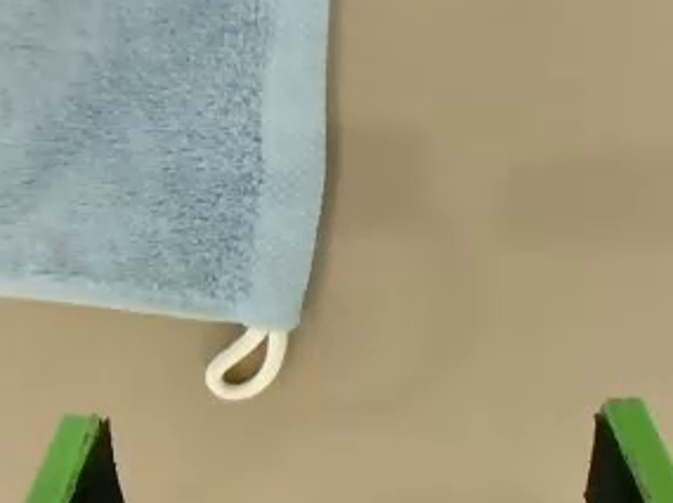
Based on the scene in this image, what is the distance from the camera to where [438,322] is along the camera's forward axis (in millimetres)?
255

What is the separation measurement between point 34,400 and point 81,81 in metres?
0.110

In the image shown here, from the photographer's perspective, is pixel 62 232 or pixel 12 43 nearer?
pixel 12 43

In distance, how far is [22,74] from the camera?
23.2cm

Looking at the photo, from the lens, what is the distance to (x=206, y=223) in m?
0.247

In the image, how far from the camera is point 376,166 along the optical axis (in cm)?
23.8

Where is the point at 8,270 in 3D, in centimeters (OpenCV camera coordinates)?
(-10.3, 0.7, 25.5)

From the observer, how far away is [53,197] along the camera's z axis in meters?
0.246

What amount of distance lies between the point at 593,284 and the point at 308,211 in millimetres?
88

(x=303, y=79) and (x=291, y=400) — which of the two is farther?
(x=291, y=400)

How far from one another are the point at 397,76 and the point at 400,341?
8.0cm

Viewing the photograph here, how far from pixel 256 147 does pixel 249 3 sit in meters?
0.040

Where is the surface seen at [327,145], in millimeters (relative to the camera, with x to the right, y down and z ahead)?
(-3, -29, 236)

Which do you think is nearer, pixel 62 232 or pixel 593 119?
pixel 593 119

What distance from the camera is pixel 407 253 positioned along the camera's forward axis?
24.7 cm

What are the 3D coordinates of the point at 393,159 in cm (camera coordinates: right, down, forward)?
(1.6, -2.5, 23.7)

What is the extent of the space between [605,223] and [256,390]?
0.118 meters

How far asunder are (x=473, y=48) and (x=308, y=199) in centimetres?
6.3

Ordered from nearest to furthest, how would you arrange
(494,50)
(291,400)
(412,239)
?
1. (494,50)
2. (412,239)
3. (291,400)

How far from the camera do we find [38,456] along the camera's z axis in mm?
283

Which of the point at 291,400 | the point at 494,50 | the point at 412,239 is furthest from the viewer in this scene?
the point at 291,400

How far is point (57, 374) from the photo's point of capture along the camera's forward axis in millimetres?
269

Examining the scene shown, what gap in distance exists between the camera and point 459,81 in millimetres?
228
